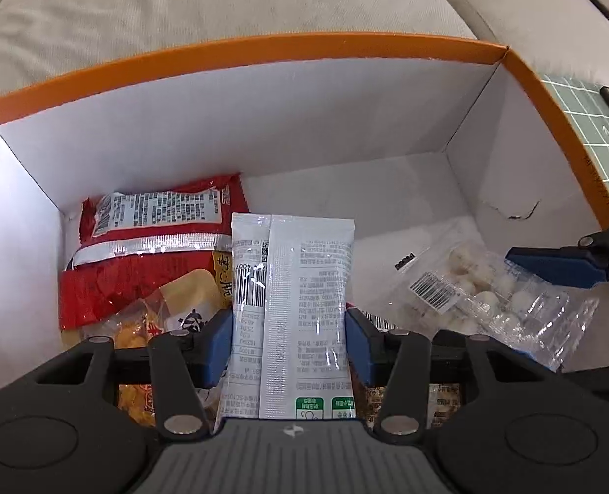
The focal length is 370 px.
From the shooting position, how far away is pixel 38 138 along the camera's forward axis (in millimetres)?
144

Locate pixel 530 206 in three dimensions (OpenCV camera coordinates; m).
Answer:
(0.141, -0.024, 0.198)

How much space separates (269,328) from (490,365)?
0.094 metres

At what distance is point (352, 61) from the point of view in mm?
168

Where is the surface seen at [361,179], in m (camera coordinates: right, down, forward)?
(0.040, -0.047, 0.254)

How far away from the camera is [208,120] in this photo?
7.04 inches

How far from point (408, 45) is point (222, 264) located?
0.504 feet

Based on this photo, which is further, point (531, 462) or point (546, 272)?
point (546, 272)

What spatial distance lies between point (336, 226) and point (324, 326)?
0.048 meters

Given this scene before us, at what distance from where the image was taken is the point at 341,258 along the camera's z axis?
6.56 inches

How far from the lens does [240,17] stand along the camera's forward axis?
321mm

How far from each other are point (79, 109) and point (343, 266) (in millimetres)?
144

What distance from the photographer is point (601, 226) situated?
148 millimetres

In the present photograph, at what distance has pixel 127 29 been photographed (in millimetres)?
298

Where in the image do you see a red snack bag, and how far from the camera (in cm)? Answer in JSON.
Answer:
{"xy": [153, 236], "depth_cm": 19.0}

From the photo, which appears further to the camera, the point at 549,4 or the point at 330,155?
the point at 549,4

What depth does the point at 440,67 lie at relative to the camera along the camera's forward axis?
18.3cm

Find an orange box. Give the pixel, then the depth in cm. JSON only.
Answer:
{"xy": [241, 49], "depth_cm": 14.4}

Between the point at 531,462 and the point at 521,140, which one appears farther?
the point at 521,140

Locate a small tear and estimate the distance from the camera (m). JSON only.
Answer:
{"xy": [514, 217], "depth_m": 0.214}
